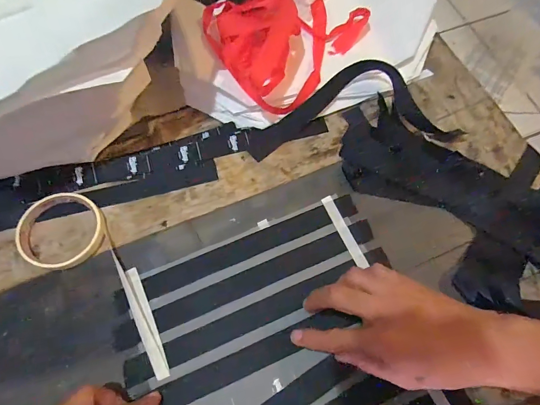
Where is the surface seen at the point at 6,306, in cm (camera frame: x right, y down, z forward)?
(-27.0, 10.7, 34.9)

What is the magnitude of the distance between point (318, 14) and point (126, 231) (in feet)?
1.258

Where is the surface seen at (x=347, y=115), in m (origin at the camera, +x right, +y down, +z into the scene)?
(0.103, -0.112, 0.450)

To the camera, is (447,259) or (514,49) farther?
(514,49)

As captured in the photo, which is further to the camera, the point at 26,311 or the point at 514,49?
the point at 514,49

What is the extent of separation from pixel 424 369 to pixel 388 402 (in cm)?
6.8

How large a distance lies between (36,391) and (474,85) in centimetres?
60.7

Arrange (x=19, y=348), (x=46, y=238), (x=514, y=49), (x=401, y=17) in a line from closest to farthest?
(x=19, y=348), (x=46, y=238), (x=401, y=17), (x=514, y=49)

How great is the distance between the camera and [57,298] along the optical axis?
1.166 ft

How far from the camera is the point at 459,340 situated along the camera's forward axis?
0.250 m

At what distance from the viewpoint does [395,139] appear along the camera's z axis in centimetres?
42.3

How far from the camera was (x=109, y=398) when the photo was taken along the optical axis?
0.281m

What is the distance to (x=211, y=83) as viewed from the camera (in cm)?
43.0

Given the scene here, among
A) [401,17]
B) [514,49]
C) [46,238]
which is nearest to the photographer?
[46,238]

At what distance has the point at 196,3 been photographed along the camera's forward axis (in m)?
0.473

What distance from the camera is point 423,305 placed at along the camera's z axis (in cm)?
27.2

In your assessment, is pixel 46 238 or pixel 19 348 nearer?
pixel 19 348

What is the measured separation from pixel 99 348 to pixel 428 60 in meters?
0.528

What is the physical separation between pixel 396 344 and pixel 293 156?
0.801 feet

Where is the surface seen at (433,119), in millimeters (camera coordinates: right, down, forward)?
(207, -104, 432)

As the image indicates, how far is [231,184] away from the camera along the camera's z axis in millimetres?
410

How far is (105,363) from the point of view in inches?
12.89

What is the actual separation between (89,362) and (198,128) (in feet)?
0.950
